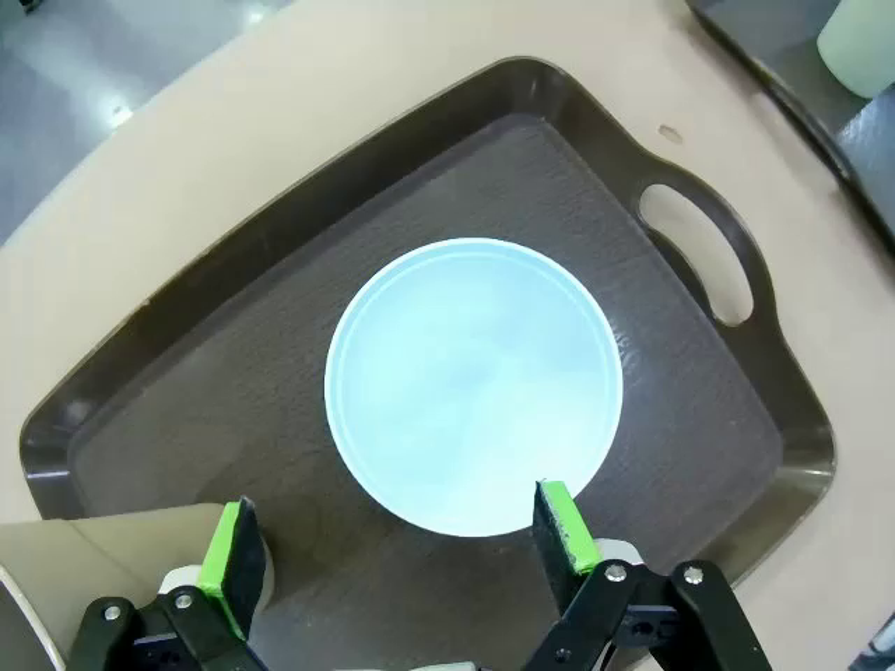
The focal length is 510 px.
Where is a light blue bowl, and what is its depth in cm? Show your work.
Position in the image: (473, 383)
Opposite edges: (348, 467), (596, 304)
Size in the image = √((596 − 348)² + (467 − 304)²) = 297 px
True size ≈ 11.3 cm
Depth = focal length × true size ÷ size in the image = 510 × 11.3 ÷ 297 = 19.4 cm
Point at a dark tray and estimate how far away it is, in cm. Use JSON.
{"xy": [197, 404], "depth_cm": 24.6}
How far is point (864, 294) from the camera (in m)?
0.240
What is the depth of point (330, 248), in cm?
25.6
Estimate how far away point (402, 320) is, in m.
0.194
